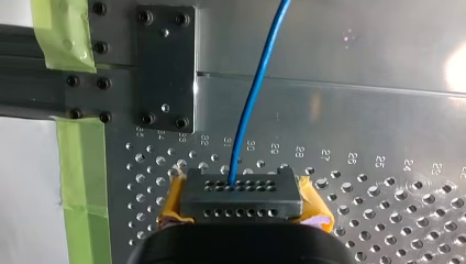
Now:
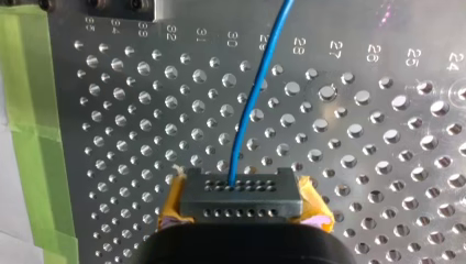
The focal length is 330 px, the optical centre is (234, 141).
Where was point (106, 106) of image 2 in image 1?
[148, 190]
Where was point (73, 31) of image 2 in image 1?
[125, 136]
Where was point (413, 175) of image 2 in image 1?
[387, 241]
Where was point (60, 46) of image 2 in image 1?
[114, 146]
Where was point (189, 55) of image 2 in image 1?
[218, 155]
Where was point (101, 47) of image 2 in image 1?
[148, 148]
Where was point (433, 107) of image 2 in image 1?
[396, 193]
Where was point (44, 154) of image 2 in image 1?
[92, 227]
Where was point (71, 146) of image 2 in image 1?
[117, 221]
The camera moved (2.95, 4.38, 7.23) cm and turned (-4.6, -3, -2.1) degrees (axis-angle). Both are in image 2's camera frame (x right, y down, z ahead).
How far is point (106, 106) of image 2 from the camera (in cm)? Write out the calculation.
In image 1: (148, 190)
Lens distortion: small
Corrected for the turn = (148, 190) rotated by (4.6, 3, 2.1) degrees = (166, 160)
Disparity in x = 166 − 106 = 60 px
Pixels from centre = 166 − 234 = -68 px
Depth = (focal length × move right − pixels from centre × move ahead) ÷ disparity = (330 × 2.95 − (-68) × 7.23) ÷ 60 = (973.5 − (-491.64)) ÷ 60 = 1465.14 ÷ 60 = 24.4 cm
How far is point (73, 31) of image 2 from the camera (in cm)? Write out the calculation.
In image 1: (125, 136)
Lens distortion: small
Corrected for the turn = (125, 136) rotated by (4.6, 3, 2.1) degrees = (144, 106)
Disparity in y = 106 − 31 = 75 px
Pixels from centre = 106 − 141 = -35 px
Depth = (focal length × move down − pixels from centre × move ahead) ÷ disparity = (330 × 4.38 − (-35) × 7.23) ÷ 75 = (1445.4 − (-253.05)) ÷ 75 = 1698.45 ÷ 75 = 22.6 cm
